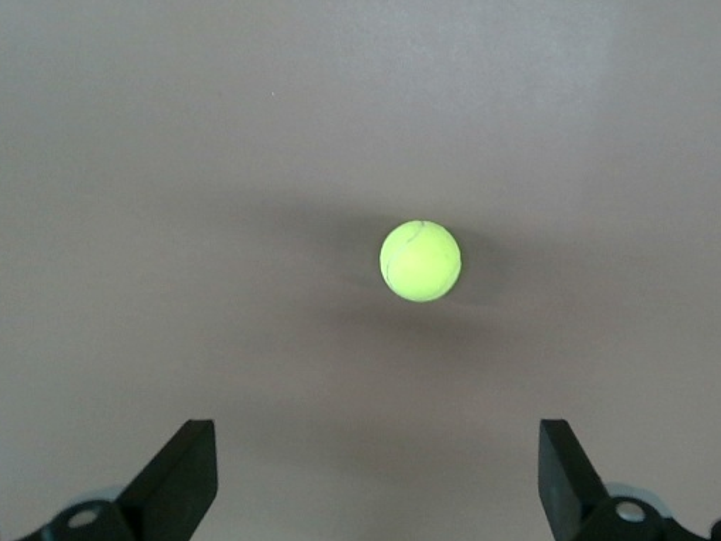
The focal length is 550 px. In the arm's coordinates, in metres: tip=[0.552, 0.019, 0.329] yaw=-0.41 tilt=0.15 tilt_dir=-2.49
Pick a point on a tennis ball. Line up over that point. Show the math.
Tennis ball: at (419, 254)
Where the gripper would land: (426, 219)
Error right in the image: about -0.004 m
Error up in the image: about -0.023 m
Image right, in the arm's axes = (cos(yaw), sin(yaw)) = (cos(-0.41), sin(-0.41)) = (0.917, -0.399)
Image up, in the arm's axes = (-sin(yaw), cos(yaw)) = (0.399, 0.917)
Move = error right * image right + error up * image up = -0.004 * (0.917, -0.399) + (-0.023) * (0.399, 0.917) = (-0.013, -0.019) m
Target = tip + move = (0.552, 0.019) + (-0.013, -0.019) = (0.539, 0.000) m
Distance to move = sqrt((-0.013)^2 + (-0.019)^2) = 0.023 m
Lined up before the move (within 0.02 m)? 0.023 >= 0.02, so no
